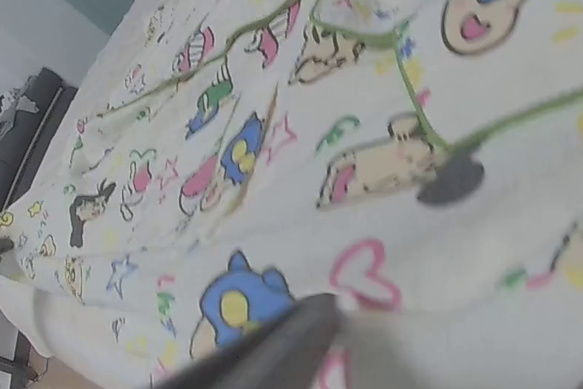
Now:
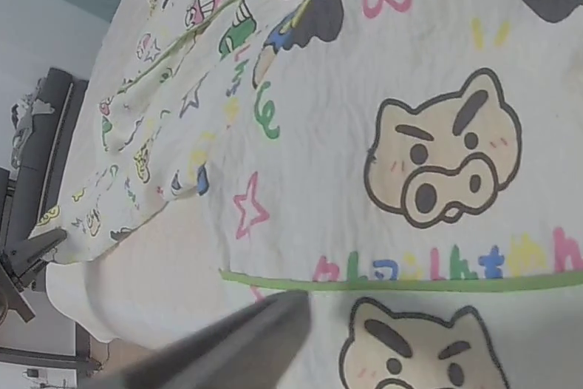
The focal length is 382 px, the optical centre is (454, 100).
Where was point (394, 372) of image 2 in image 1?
moved
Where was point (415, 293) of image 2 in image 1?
moved
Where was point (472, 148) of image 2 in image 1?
moved
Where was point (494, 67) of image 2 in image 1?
moved
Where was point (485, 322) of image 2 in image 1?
moved
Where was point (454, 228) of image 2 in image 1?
moved
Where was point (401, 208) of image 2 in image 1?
moved
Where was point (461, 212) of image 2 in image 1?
moved
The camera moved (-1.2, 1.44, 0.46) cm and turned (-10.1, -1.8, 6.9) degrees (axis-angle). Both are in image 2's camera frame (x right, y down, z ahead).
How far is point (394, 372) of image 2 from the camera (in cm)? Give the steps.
Match in image 1: it moved, so can't triangulate
Depth ≈ 8.8 cm
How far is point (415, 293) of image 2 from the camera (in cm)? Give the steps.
Match in image 1: it moved, so can't triangulate
Depth ≈ 9.1 cm
